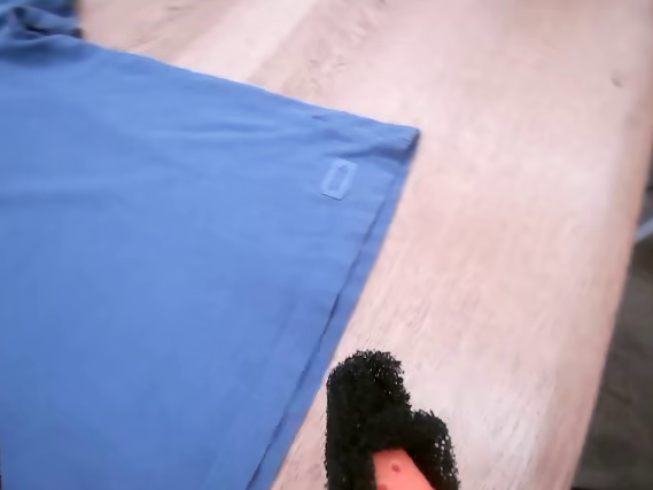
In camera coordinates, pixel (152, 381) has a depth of 0.215 m.
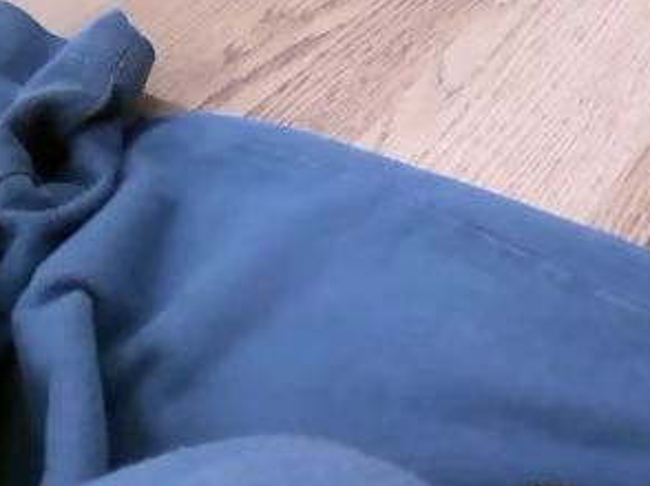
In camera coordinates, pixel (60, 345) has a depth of 0.194 m.
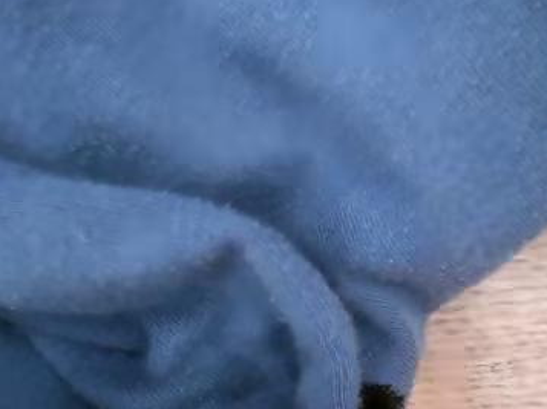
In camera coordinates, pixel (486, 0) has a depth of 0.085 m.
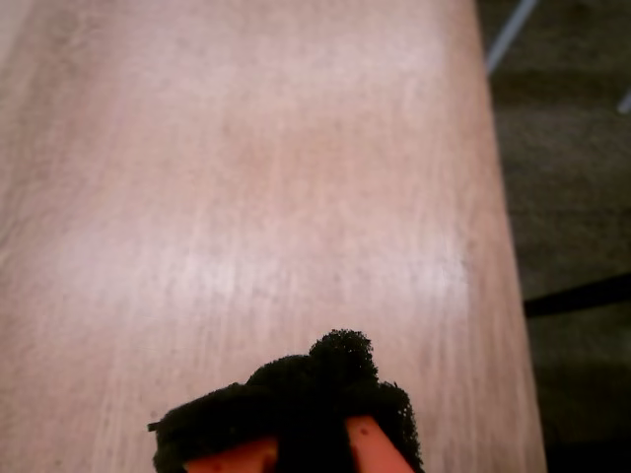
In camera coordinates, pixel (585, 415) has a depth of 0.727 m.
